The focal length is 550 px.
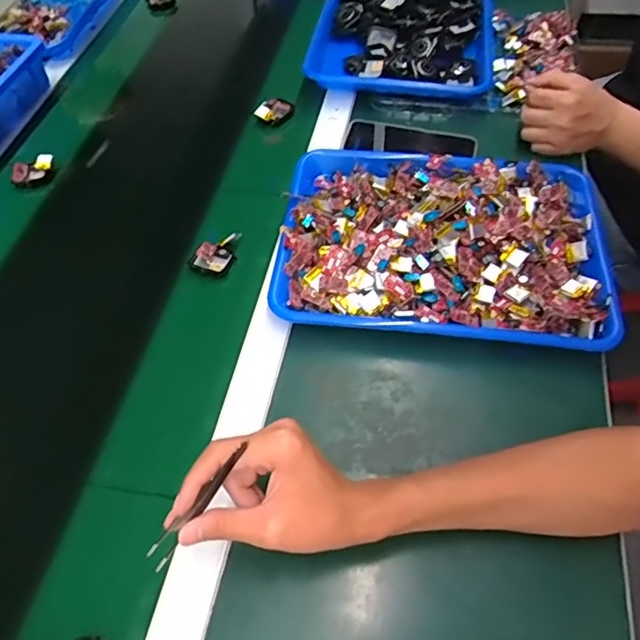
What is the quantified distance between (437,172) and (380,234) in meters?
0.12

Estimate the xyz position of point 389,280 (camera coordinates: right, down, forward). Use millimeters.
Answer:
(66, -38, 519)

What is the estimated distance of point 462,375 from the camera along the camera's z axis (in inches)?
19.83

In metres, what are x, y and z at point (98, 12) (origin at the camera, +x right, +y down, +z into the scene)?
(-0.365, -0.506, 0.901)

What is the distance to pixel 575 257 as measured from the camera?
0.55 meters

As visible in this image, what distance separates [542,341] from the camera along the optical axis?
495mm

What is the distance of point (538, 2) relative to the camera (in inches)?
34.00

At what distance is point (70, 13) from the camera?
887 millimetres

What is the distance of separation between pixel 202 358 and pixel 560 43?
2.174 ft

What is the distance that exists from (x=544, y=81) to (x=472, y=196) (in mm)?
196

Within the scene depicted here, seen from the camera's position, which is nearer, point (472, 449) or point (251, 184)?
point (472, 449)

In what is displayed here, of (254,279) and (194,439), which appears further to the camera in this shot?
(254,279)

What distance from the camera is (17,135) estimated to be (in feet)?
2.39

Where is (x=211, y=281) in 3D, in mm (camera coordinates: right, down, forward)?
(-116, -41, 584)

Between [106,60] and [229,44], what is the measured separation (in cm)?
84.7

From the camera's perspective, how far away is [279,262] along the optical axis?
54.9 centimetres

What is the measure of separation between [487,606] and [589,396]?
0.669ft

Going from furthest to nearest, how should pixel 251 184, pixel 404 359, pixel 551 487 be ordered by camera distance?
pixel 251 184
pixel 404 359
pixel 551 487

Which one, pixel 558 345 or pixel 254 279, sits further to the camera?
pixel 254 279

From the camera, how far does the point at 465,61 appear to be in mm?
739

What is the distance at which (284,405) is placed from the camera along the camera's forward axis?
19.19 inches

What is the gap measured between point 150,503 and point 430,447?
0.789ft

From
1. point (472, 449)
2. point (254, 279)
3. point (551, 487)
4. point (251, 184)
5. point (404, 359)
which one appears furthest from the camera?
point (251, 184)
